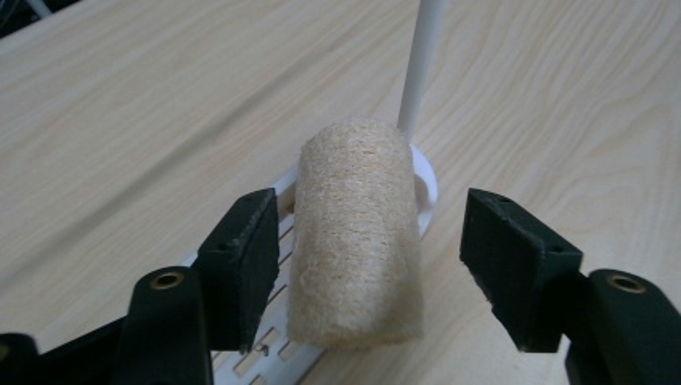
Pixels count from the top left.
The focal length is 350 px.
I need the width of the beige loofah roll. Tell me briefly. Answer: roughly 4.2 centimetres
I want to know how far the thin white upright post is from the camera. Tell me briefly. Answer: The camera is 12.4 centimetres from the thin white upright post.
What's the end-to-end length of the beige loofah roll? Tell me briefly. Answer: It comes to about 7.9 centimetres.
